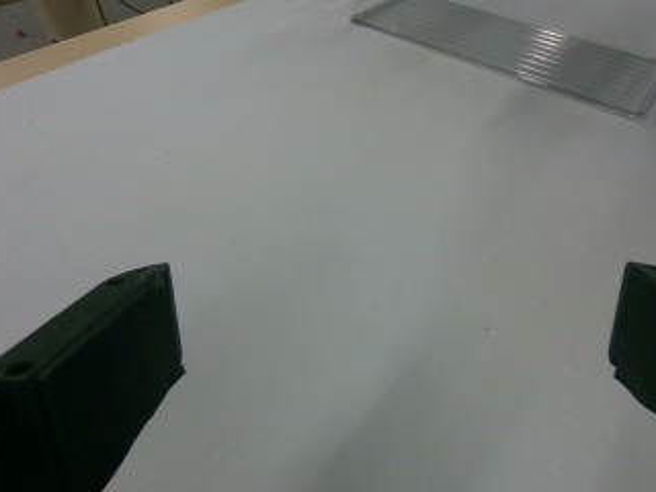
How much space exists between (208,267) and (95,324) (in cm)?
14.7

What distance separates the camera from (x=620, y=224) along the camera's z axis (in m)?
0.227

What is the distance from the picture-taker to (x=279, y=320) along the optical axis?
194 mm

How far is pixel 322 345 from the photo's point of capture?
185 millimetres

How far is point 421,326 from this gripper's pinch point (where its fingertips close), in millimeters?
85

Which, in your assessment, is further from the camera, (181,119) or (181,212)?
(181,119)

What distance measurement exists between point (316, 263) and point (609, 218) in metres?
0.160

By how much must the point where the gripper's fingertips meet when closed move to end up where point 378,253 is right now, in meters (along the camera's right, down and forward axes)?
(0.007, -0.004, 0.105)

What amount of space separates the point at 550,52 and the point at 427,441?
1.091ft

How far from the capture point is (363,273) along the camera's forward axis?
0.687 feet

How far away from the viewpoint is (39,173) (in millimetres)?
260

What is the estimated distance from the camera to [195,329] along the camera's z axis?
0.629 ft

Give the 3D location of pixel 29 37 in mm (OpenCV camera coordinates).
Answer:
(-1116, -782, 1743)

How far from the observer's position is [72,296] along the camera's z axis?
20.4 centimetres

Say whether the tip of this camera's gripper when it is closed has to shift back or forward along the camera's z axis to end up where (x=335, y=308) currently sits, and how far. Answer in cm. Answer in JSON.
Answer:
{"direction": "forward", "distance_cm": 8.5}

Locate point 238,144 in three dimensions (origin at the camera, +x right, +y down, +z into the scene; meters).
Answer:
(-0.054, -0.062, 0.277)

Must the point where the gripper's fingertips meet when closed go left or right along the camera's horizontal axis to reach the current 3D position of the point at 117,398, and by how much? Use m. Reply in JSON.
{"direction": "left", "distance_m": 0.051}

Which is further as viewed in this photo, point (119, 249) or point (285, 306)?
point (119, 249)

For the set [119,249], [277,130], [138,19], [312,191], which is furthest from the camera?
[138,19]

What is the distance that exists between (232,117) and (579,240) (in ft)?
0.725

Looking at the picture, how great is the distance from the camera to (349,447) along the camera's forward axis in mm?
158

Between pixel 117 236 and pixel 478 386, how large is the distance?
183mm

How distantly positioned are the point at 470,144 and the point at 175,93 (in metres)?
0.204

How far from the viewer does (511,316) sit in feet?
0.628

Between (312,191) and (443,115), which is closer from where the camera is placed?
(312,191)

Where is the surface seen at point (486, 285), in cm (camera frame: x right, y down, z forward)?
(7.4, 1.9, 20.3)

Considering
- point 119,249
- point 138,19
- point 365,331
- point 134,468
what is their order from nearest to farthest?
point 134,468
point 365,331
point 119,249
point 138,19
